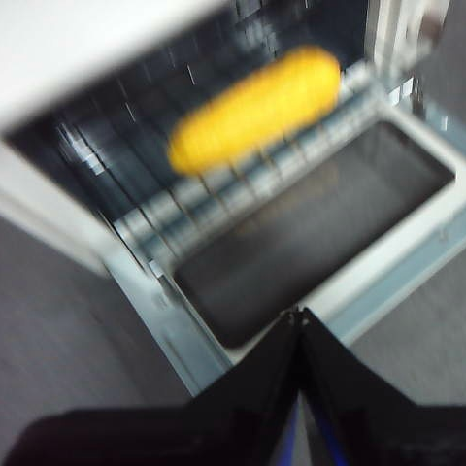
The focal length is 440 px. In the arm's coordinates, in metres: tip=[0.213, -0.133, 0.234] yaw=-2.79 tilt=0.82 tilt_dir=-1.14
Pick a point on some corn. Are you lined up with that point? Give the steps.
Corn: pixel (257, 109)
Where the gripper would land if lowered straight down: (326, 408)
Error right in the image ≈ -0.038 m
Error up in the image ≈ 0.179 m
Image right, in the arm's axes = (cos(yaw), sin(yaw)) = (cos(-2.79), sin(-2.79)) = (-0.939, -0.344)
Image up, in the arm's axes = (-sin(yaw), cos(yaw)) = (0.344, -0.939)
Move = error right × image right + error up × image up = -0.038 × (-0.939, -0.344) + 0.179 × (0.344, -0.939) = (0.097, -0.155) m
New position = tip + move = (0.213, -0.133) + (0.097, -0.155) = (0.310, -0.288) m
Distance to move = √(0.097² + (-0.155)²) = 0.183 m
Lined up (within 0.02 m)? 0.183 ≥ 0.02, so no
